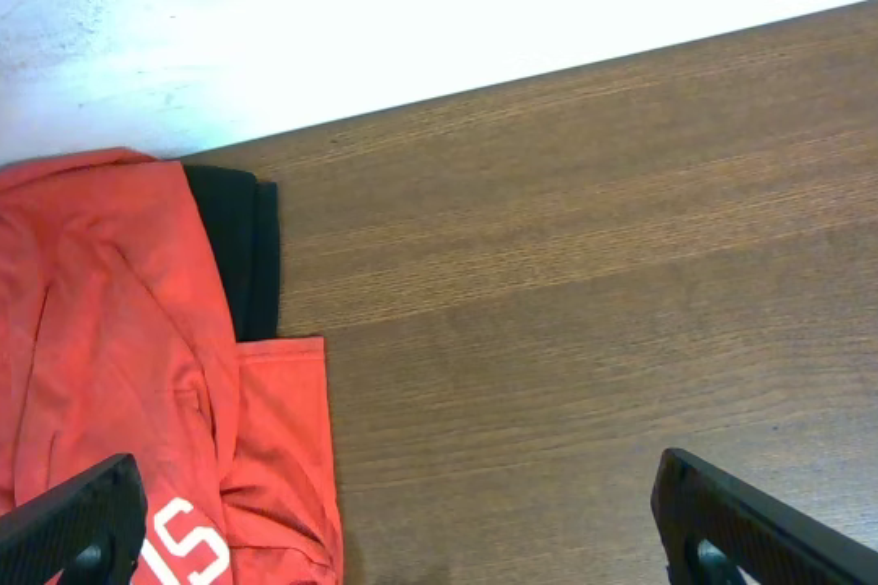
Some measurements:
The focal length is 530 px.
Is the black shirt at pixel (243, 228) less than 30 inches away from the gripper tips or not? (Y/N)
Y
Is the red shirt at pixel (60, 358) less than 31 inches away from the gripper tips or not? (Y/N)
Y
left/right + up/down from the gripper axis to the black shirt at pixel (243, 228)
4.3 inches to the left, 1.8 inches down
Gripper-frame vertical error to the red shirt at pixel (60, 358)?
4.4 inches down
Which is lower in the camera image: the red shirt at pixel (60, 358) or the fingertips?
the fingertips
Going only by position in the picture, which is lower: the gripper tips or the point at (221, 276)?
the gripper tips
